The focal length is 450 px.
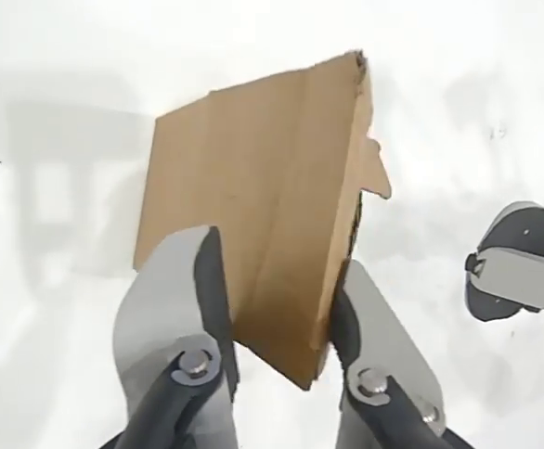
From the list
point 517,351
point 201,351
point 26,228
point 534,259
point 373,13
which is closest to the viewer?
point 201,351

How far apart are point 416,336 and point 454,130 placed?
165mm

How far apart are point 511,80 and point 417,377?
0.366m

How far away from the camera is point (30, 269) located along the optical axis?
0.213 meters

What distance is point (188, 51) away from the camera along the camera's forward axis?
0.797 feet

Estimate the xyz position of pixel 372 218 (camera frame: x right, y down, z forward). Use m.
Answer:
(0.071, -0.004, 0.315)

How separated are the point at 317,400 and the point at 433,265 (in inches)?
5.58

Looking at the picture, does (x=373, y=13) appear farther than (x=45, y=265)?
Yes

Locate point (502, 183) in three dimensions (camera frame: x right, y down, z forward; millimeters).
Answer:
(198, -36, 379)

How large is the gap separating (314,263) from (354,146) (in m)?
0.030

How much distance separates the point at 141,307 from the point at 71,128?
0.518ft

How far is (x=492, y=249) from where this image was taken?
200 mm

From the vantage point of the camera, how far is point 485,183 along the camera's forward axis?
36.8cm

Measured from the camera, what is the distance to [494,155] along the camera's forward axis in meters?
0.370

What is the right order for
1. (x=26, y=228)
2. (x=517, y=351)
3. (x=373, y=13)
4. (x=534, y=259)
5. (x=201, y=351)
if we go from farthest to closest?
(x=517, y=351)
(x=373, y=13)
(x=26, y=228)
(x=534, y=259)
(x=201, y=351)

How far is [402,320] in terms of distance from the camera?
34.4 centimetres

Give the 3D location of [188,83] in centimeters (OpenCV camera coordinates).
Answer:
(-4.4, -7.4, 24.4)

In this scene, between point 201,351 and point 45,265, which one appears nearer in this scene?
point 201,351

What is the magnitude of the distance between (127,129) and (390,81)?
179 millimetres

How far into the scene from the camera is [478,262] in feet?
0.651

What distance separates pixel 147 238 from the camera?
220mm

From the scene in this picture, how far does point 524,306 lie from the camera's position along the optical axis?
0.655 ft
